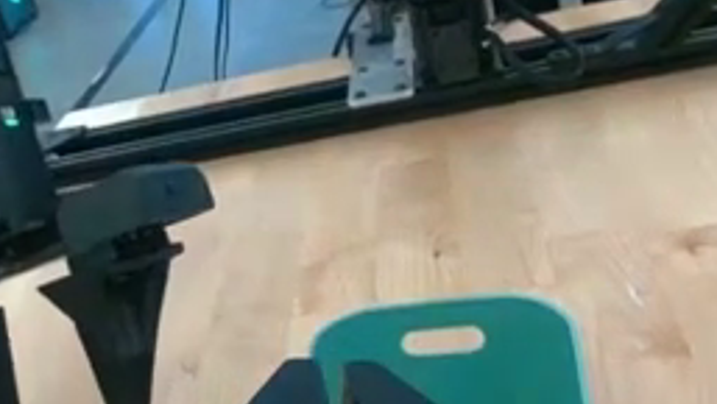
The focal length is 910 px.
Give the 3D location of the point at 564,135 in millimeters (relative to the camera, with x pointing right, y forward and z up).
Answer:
(131, 606, 42)

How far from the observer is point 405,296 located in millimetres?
486

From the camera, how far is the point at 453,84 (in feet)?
2.225

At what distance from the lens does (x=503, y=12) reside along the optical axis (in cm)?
68.4

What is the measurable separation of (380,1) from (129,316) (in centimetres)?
42.9

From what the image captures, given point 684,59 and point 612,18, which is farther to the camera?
point 612,18

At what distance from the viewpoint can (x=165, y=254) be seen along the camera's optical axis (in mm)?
339

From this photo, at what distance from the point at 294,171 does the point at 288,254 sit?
11.6 cm

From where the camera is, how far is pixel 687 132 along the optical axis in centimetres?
57.6

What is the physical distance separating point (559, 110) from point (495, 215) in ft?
0.456

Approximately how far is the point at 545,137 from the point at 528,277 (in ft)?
0.529

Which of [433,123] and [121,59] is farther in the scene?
[121,59]

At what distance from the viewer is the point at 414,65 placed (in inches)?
27.18

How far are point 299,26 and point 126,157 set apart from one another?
8.704 ft

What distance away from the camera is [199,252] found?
57.4 centimetres

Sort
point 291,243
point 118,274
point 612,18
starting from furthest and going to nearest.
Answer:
point 612,18 → point 291,243 → point 118,274

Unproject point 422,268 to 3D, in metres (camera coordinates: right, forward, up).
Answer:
(0.034, 0.505, -0.037)

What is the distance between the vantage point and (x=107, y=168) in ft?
2.341

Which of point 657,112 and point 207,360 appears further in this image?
point 657,112

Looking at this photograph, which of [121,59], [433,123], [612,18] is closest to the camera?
[433,123]

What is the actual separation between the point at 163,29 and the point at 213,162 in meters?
3.322

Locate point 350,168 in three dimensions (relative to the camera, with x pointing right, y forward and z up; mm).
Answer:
(-8, 633, 23)

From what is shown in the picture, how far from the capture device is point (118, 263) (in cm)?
31.7
